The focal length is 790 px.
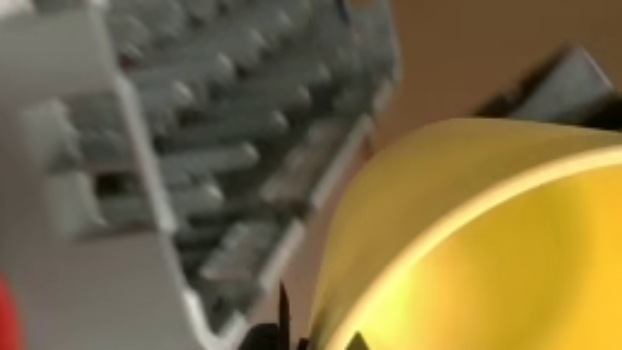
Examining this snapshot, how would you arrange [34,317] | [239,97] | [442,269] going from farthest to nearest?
[239,97] → [34,317] → [442,269]

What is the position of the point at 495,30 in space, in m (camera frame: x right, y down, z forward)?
(0.196, -0.155, 0.823)

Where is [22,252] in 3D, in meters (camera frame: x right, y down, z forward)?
(-0.125, 0.033, 0.344)

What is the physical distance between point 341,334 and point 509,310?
7.9 centimetres

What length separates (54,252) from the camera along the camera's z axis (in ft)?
1.114

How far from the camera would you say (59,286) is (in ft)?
1.136

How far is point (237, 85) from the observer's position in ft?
1.952

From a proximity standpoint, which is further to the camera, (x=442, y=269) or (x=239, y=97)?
(x=239, y=97)

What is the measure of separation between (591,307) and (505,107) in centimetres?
9.4

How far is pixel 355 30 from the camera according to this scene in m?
0.800

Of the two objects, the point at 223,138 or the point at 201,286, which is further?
the point at 223,138

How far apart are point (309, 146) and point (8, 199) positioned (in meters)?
0.294

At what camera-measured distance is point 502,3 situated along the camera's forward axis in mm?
809

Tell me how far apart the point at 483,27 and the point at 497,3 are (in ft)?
0.099

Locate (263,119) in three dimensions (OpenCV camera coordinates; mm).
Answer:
(-35, -42, 579)

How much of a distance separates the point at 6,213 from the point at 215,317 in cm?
10.5

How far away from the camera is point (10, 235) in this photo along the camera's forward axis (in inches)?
13.47

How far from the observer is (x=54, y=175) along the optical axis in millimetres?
326

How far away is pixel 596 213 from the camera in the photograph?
13.4 cm

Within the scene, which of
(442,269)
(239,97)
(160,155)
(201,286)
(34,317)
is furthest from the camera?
(239,97)

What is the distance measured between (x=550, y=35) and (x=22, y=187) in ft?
2.059

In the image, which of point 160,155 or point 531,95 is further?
point 160,155

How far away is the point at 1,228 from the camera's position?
0.342 metres
